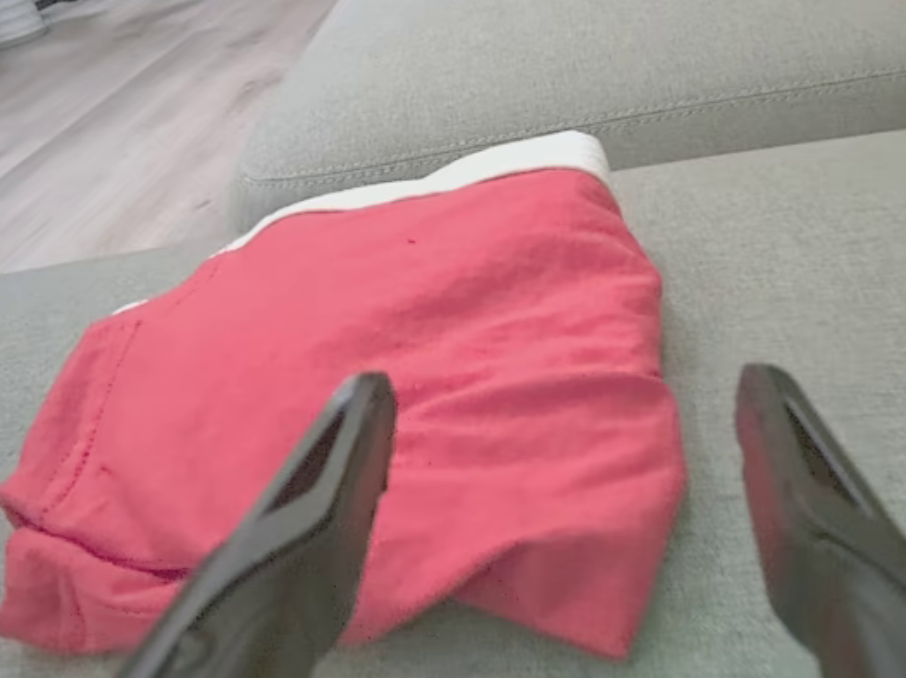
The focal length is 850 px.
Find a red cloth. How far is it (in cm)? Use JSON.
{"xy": [472, 291], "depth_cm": 23.2}
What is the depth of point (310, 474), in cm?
9.3
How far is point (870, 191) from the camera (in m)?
0.32
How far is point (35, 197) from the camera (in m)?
1.59
